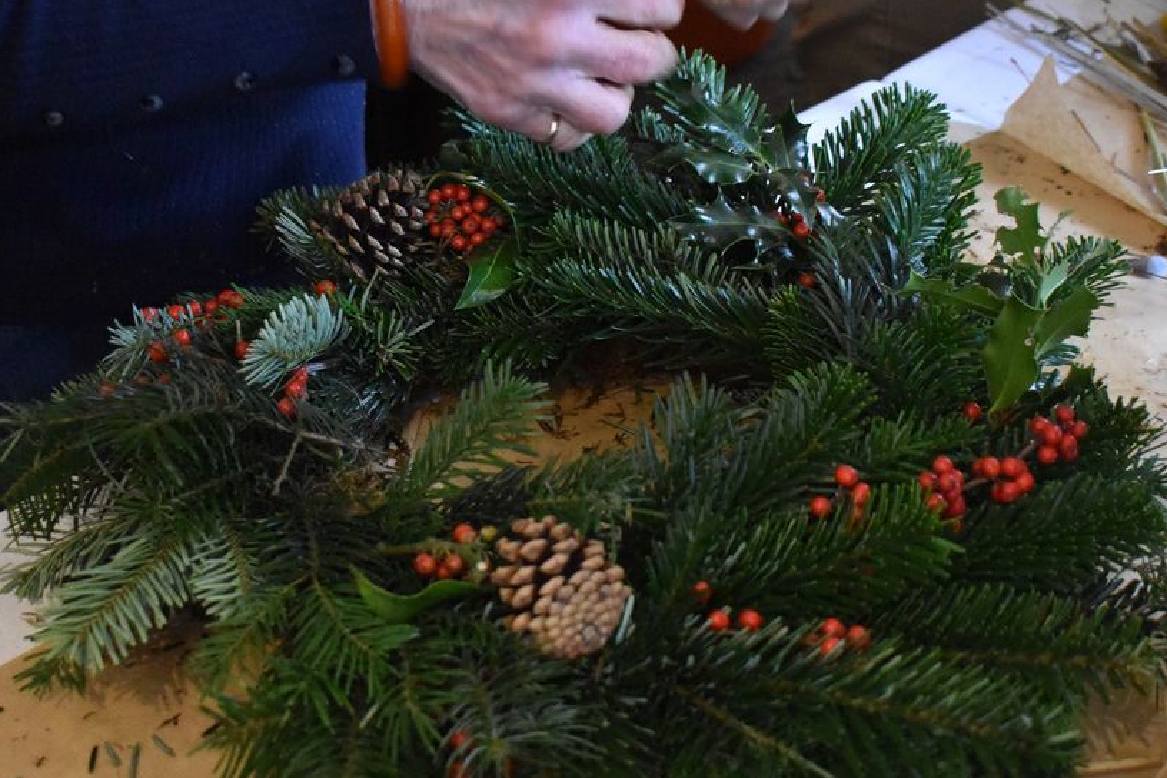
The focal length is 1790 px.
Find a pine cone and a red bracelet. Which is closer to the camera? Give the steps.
Pine cone: pixel (559, 588), depth ≈ 66.1 cm
Red bracelet: pixel (385, 0), depth ≈ 78.9 cm
Depths: 66.1 < 78.9
Closer to the camera: pine cone
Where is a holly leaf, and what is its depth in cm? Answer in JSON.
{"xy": [414, 601], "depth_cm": 66.4}
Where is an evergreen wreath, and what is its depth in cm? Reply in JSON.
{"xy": [660, 571], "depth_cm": 68.4}
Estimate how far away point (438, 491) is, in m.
0.724
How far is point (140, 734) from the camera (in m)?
0.721
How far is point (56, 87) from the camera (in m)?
0.778
